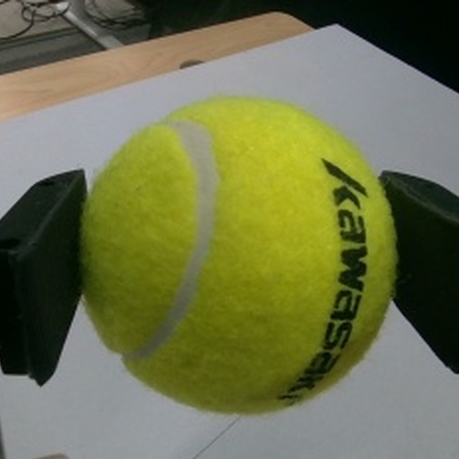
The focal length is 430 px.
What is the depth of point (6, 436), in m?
0.21
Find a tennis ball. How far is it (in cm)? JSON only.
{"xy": [240, 236], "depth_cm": 7.6}
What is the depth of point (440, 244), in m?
0.09
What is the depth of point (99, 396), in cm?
22.8
